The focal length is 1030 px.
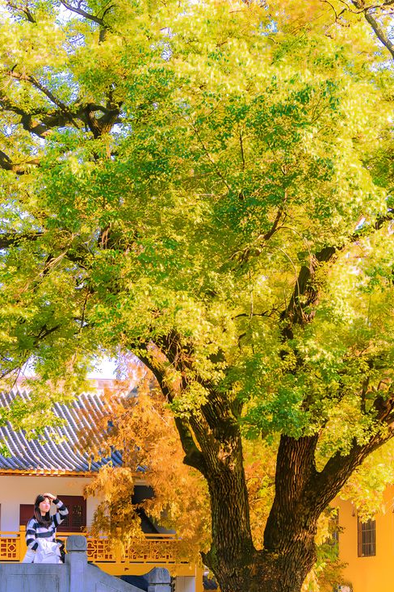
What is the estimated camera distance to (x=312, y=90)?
45.4 feet

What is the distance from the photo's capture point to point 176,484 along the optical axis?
95.0 ft

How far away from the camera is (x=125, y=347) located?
16.8m

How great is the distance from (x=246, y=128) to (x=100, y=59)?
3484 mm

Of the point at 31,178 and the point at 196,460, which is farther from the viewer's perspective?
the point at 196,460

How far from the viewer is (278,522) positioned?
18.6 metres

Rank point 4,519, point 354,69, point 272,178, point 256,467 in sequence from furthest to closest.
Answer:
point 4,519 → point 256,467 → point 354,69 → point 272,178

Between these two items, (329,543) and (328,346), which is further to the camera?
(329,543)

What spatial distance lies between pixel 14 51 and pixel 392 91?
19.9 ft

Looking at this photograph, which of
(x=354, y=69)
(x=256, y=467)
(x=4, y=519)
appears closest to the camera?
(x=354, y=69)

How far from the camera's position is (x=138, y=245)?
15237 mm

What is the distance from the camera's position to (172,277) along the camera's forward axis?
14.8 metres

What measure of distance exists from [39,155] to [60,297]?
2.75 meters

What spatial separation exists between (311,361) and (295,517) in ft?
13.6

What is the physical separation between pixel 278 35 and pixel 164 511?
888 inches

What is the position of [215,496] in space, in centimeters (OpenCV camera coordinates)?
(35, 367, 1892)

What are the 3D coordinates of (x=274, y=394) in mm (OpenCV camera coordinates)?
(1201, 1518, 15906)

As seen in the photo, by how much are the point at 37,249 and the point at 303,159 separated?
15.9 ft

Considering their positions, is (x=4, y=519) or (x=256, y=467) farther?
(x=4, y=519)

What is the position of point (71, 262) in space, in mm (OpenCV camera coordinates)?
(-2044, -552, 16671)

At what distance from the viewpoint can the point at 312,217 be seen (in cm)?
1438

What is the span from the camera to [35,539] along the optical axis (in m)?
14.0

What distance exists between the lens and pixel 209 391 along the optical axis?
58.5 ft
